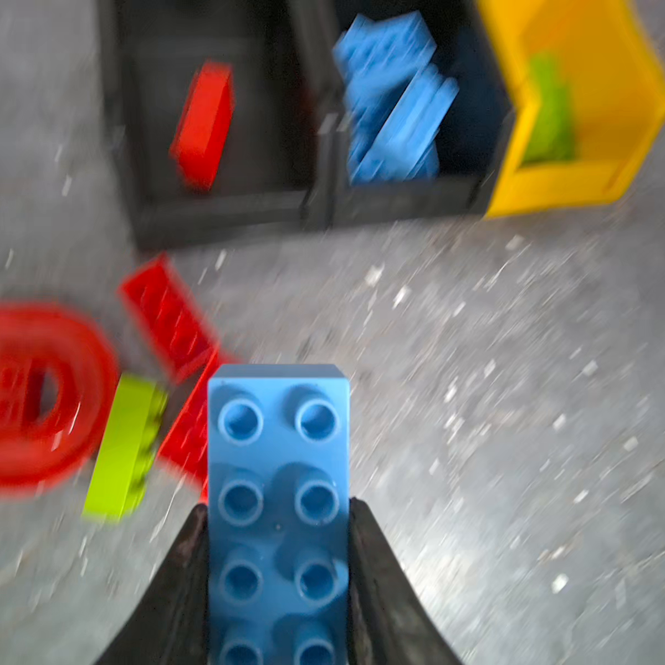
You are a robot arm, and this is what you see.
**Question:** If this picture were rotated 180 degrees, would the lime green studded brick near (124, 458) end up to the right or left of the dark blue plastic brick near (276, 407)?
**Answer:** right

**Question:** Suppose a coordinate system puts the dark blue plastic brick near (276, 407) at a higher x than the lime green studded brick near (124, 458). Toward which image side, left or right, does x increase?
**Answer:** right

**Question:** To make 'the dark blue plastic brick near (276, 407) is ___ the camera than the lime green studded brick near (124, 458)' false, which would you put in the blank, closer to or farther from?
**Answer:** farther from

